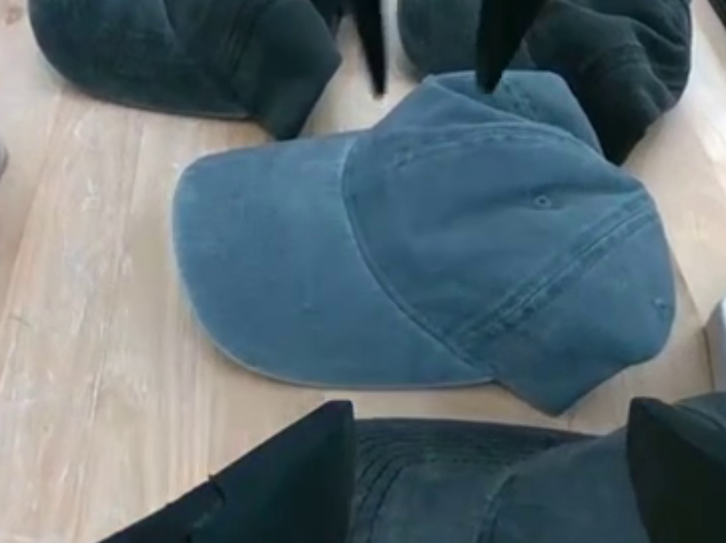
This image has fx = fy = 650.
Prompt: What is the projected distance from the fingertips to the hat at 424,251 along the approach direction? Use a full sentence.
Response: The fingertips would draw level with the hat at 424,251 after a forward move of 6.0 inches.

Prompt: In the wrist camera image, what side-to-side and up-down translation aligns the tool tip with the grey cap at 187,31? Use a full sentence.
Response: The alignment correction needed for the grey cap at 187,31 in the tool frame is 5.5 inches to the left and 3.1 inches up.

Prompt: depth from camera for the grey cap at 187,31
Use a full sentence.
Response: Measured from the camera, the grey cap at 187,31 is 13.6 inches away.

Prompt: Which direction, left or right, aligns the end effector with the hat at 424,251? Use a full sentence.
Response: The hat at 424,251 is positioned to the gripper's left.

